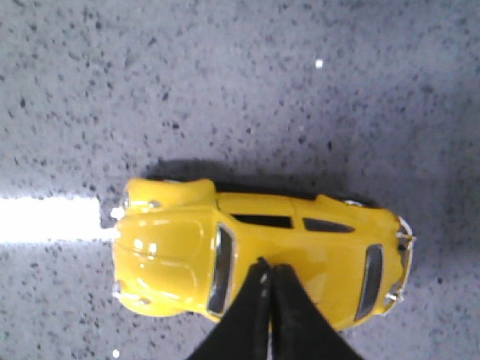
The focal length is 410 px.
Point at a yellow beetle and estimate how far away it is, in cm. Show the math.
Position in the image: (189, 239)
Edge pixels: (113, 241), (408, 267)
Apparent size = √((408 − 113)² + (267 − 241)²) = 296 px
Real size ≈ 10.0 cm
Depth = focal length × real size / apparent size = 410 × 10.0 / 296 = 13.9 cm
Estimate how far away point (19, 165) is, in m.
0.15
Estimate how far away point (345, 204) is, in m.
0.15
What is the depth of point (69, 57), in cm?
14.6
